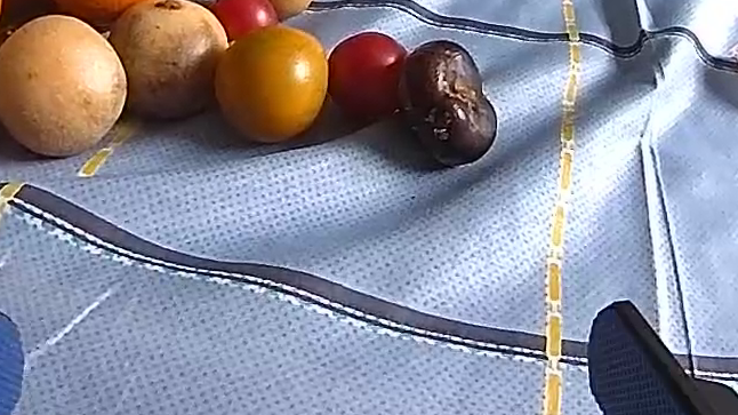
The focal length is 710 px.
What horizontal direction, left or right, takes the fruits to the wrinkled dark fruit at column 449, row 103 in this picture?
right

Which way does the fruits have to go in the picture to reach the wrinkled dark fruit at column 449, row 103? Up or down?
down

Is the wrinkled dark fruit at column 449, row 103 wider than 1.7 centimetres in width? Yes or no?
Yes.

